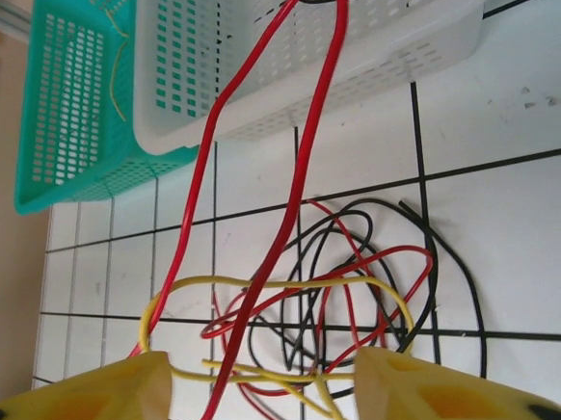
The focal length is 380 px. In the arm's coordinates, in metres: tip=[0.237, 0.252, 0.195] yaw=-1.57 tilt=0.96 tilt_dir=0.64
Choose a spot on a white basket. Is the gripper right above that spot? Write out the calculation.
White basket: pixel (193, 38)
Spot straight below the gripper: (461, 341)
Error right in the picture: about -0.166 m
Error up in the picture: about 0.267 m
Picture right, in the arm's axes = (cos(yaw), sin(yaw)) = (cos(-1.57), sin(-1.57)) = (0.001, -1.000)
Picture up, in the arm's axes = (-sin(yaw), cos(yaw)) = (1.000, 0.001)
Move = error right * picture right + error up * picture up = -0.166 * (0.001, -1.000) + 0.267 * (1.000, 0.001) = (0.267, 0.166) m
New position = tip + move = (0.237, 0.252) + (0.267, 0.166) = (0.504, 0.418) m
Distance to move = sqrt(0.267^2 + 0.166^2) = 0.314 m
Lined up (within 0.02 m)? 0.314 >= 0.02, so no
